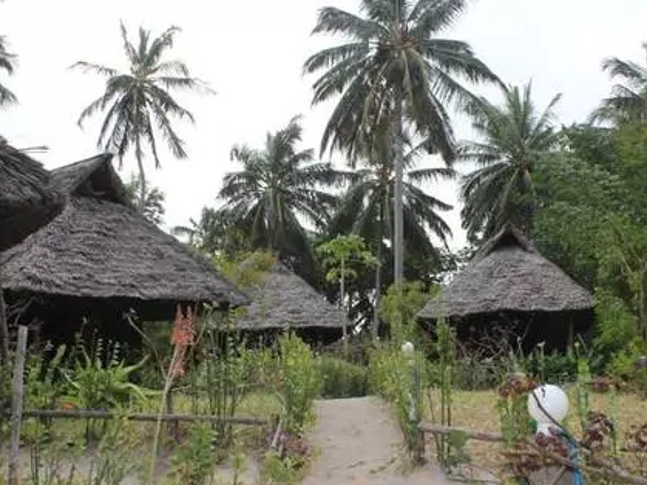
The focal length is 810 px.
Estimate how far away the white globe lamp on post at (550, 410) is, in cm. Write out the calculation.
Endpoints: (548, 383), (548, 436)
Physical size ≈ 21.0 cm
Size in pixels = 436 − 383 = 53 px
Depth = focal length × physical size ÷ size in pixels = 810 × 21.0 ÷ 53 = 320.9 cm
